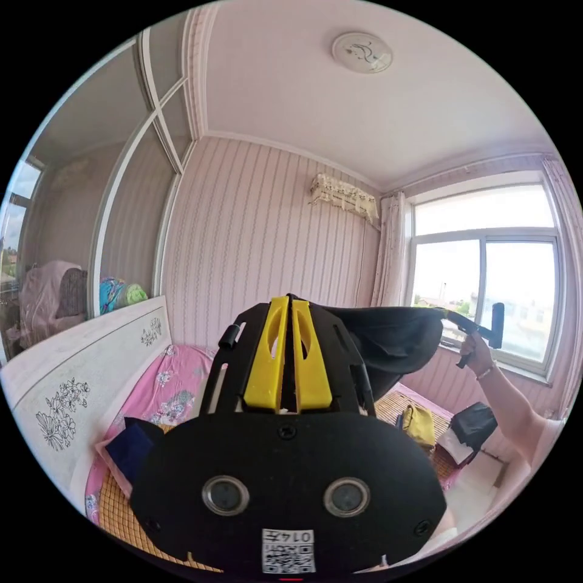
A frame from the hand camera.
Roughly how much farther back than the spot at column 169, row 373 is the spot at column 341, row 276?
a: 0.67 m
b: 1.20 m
b
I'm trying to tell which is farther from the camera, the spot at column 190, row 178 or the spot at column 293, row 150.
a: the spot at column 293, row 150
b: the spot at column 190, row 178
a
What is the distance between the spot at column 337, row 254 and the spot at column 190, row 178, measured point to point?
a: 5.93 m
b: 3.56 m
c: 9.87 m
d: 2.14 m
d
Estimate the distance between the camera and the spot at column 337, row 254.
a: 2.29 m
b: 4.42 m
a
